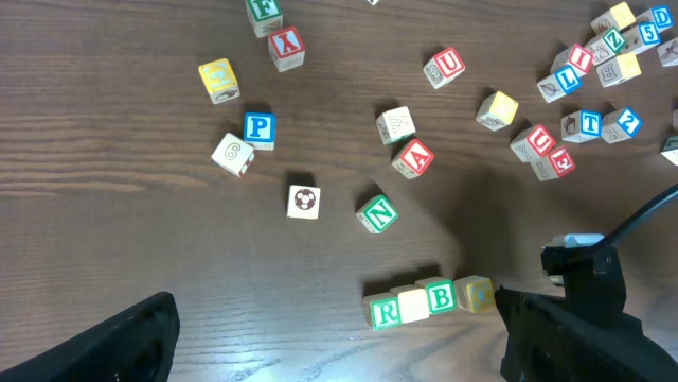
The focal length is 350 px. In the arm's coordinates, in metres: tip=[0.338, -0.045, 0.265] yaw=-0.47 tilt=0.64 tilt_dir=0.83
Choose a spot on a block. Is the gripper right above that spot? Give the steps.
Block: at (217, 75)
Where the gripper would land: (287, 263)
Gap right in the image ≈ -0.077 m
Gap up in the image ≈ 0.183 m
Image right, in the arm's axes = (cos(yaw), sin(yaw)) = (cos(-0.47), sin(-0.47)) = (0.892, -0.453)
Image up, in the arm's axes = (-sin(yaw), cos(yaw)) = (0.453, 0.892)
Move = gap right × image right + gap up × image up = -0.077 × (0.892, -0.453) + 0.183 × (0.453, 0.892) = (0.014, 0.198) m
New position = tip + move = (0.338, -0.045) + (0.014, 0.198) = (0.352, 0.153) m
Distance to move = √(0.014² + 0.198²) = 0.198 m
Lined up (within 0.02 m)? 0.198 ≥ 0.02, so no
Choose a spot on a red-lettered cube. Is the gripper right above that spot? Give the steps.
Red-lettered cube: at (413, 160)
Where the gripper would land: (287, 263)
Gap right in the image ≈ 0.127 m
Gap up in the image ≈ 0.108 m
Image right, in the arm's axes = (cos(yaw), sin(yaw)) = (cos(-0.47), sin(-0.47)) = (0.892, -0.453)
Image up, in the arm's axes = (-sin(yaw), cos(yaw)) = (0.453, 0.892)
Move = gap right × image right + gap up × image up = 0.127 × (0.892, -0.453) + 0.108 × (0.453, 0.892) = (0.162, 0.039) m
New position = tip + move = (0.338, -0.045) + (0.162, 0.039) = (0.500, -0.006) m
Distance to move = √(0.162² + 0.039²) = 0.167 m
Lined up (within 0.02 m)? 0.167 ≥ 0.02, so no
